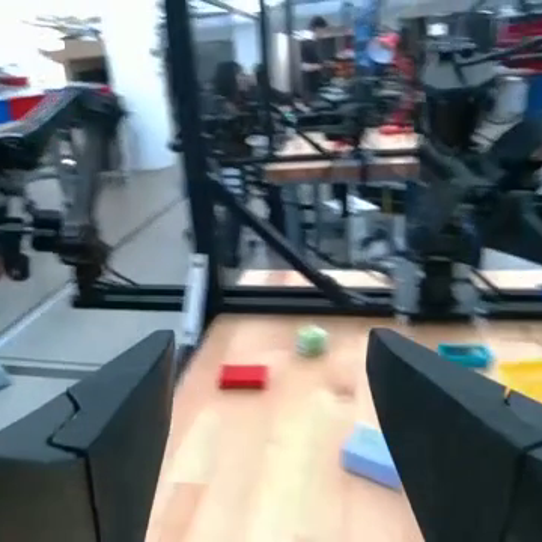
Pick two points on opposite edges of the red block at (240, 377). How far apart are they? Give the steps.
Physical size ≈ 6.1 cm
Edge pixels: (220, 377), (267, 377)
Size in pixels = 267 - 220 = 47 px
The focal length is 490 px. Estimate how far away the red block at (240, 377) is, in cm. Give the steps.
Depth = focal length * physical size / size in pixels = 490 * 6.1 / 47 = 63.6 cm
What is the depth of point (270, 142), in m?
2.210
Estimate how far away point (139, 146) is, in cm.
544.1
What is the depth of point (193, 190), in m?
0.769
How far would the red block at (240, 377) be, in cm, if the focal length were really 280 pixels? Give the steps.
Depth = focal length * physical size / size in pixels = 280 * 6.1 / 47 = 36.3 cm
